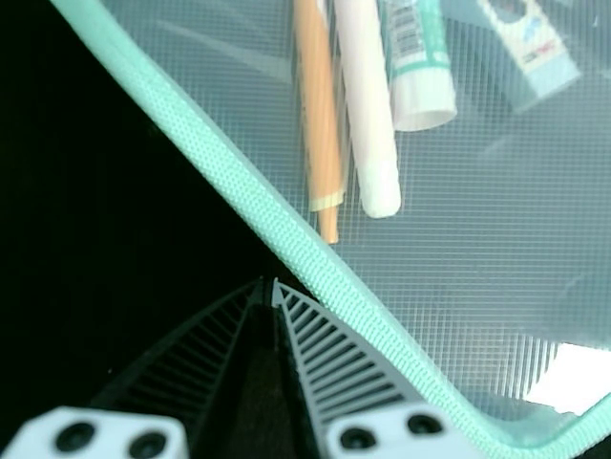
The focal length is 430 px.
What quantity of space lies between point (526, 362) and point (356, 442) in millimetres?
92

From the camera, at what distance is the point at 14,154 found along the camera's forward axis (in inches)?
5.21

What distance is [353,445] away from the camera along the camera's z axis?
7.6cm

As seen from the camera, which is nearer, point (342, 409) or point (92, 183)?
point (342, 409)

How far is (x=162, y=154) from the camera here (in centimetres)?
13.5

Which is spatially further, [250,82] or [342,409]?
[250,82]

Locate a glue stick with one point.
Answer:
(417, 68)

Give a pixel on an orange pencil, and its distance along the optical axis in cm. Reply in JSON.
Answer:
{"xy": [319, 115], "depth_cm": 13.6}

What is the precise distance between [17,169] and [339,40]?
106mm

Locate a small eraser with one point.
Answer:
(527,38)

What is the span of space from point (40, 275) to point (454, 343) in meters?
0.131

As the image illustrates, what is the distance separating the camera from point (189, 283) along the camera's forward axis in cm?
13.5

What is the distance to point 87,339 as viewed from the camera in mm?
133

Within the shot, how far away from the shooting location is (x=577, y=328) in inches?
5.59

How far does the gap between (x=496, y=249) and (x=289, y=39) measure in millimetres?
94

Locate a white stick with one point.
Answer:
(366, 105)

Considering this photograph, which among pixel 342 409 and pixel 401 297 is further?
pixel 401 297

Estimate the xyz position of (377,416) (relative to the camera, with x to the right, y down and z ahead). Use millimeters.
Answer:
(15, 35, 79)

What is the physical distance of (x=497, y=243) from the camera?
0.463ft

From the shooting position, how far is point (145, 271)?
0.135 meters

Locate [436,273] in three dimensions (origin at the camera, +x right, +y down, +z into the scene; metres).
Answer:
(0.046, 0.016, 0.140)
